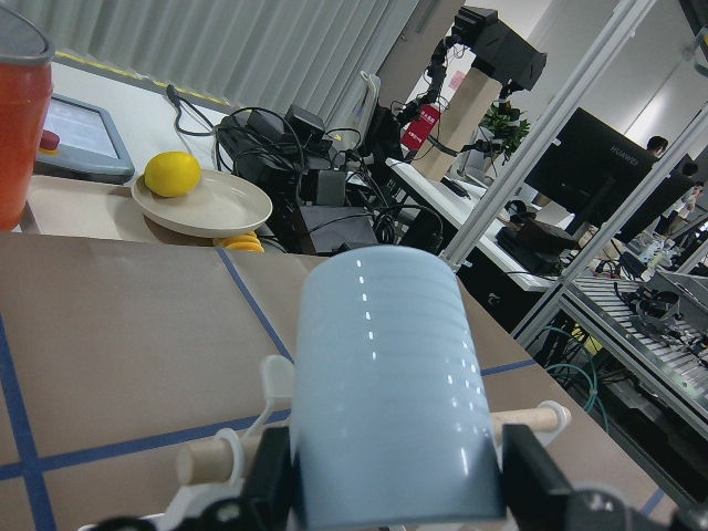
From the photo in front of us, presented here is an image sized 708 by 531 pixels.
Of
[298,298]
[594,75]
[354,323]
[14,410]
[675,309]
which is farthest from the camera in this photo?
[675,309]

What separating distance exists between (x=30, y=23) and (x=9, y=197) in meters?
0.175

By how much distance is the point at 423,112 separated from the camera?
1737mm

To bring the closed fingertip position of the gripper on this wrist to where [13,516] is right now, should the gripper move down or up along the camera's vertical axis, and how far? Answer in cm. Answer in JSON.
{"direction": "down", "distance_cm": 8.1}

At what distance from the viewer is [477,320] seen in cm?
83.5

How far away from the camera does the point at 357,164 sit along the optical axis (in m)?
0.979

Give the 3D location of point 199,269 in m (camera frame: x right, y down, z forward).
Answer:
(-0.170, 0.004, 0.558)

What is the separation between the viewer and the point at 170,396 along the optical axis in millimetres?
403

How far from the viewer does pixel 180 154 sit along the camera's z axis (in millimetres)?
753

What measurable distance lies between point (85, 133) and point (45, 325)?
0.470 metres

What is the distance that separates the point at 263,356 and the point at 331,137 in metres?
0.588

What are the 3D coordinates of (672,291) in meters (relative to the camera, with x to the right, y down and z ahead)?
(0.941, 0.077, 1.529)

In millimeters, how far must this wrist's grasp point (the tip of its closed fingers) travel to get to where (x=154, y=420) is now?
277

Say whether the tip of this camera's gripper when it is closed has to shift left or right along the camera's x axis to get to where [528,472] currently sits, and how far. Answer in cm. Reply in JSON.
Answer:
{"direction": "right", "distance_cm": 3.1}

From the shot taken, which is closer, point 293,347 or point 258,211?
point 293,347

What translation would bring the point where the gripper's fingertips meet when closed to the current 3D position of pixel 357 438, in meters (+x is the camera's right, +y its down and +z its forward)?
(-0.011, -0.014, -0.029)

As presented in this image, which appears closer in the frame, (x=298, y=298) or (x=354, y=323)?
(x=354, y=323)

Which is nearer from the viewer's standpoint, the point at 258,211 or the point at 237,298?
the point at 237,298

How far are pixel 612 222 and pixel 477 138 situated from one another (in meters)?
0.785

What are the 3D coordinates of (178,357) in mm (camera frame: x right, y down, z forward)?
(-152, 79, 439)

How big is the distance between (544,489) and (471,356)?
0.163 feet

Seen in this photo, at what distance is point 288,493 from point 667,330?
1.526m

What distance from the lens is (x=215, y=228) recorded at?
698 millimetres

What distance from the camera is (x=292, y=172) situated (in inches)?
33.21

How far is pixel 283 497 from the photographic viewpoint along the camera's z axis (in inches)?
5.26

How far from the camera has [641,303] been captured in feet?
4.778

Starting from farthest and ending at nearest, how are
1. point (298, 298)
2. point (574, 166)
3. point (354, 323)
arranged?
point (574, 166)
point (298, 298)
point (354, 323)
